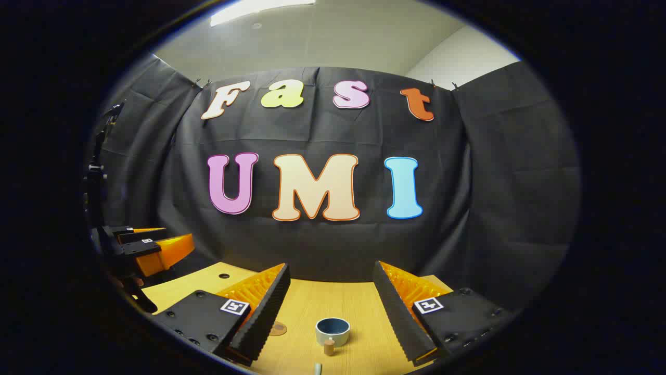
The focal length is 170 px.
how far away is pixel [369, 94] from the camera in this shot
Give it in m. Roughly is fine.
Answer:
0.77
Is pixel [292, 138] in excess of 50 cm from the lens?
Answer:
Yes
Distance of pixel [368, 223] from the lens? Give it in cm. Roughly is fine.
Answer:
69
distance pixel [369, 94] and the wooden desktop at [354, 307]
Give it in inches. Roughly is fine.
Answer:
45
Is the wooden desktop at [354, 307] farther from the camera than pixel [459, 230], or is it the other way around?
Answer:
pixel [459, 230]
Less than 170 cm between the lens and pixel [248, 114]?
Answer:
Yes
